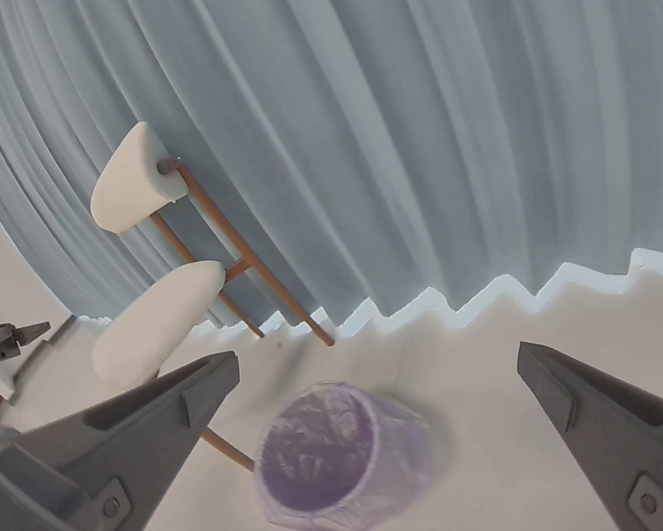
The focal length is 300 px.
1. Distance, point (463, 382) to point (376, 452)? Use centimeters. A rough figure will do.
34 cm
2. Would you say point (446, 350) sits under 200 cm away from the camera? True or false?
True
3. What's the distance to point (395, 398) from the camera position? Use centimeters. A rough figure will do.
73 cm
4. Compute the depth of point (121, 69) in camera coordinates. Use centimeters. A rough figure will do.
63 cm
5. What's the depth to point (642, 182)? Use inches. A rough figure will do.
16 in
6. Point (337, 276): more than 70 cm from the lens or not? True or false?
True
